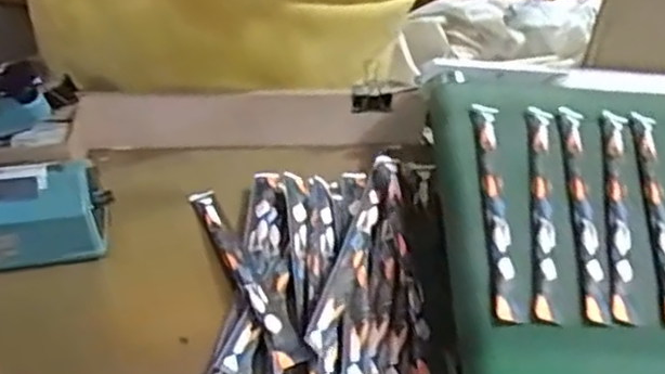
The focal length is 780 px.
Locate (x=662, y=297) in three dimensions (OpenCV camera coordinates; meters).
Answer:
(0.253, 0.085, 0.599)

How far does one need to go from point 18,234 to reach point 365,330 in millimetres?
315

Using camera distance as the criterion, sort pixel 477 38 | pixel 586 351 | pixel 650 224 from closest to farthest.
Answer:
pixel 586 351 < pixel 650 224 < pixel 477 38

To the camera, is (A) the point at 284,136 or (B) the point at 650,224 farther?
(A) the point at 284,136

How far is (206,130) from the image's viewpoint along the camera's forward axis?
822 mm

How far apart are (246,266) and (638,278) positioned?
33.2 cm

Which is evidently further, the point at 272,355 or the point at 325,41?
the point at 325,41

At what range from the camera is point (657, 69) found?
81.0 centimetres

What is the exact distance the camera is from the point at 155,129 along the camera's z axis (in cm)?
81.9

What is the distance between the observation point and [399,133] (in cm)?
84.4

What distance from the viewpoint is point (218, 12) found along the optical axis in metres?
0.720

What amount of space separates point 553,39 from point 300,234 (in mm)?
581

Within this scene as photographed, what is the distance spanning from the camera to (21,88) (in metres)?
0.613

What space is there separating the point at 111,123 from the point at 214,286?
0.683 ft

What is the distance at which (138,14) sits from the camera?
72.2 centimetres

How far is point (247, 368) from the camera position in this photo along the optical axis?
2.104 ft

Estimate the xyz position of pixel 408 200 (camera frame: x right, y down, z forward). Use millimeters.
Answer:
(74, 13, 756)

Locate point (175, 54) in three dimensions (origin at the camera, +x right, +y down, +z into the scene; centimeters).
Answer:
(-15.4, -13.0, 76.7)

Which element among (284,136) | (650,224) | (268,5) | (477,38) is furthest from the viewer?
(477,38)

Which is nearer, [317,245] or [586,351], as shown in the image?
[586,351]

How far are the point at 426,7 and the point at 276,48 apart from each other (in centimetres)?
44.1

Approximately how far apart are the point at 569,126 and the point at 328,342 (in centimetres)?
29.5

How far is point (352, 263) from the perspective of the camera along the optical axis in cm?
69.4
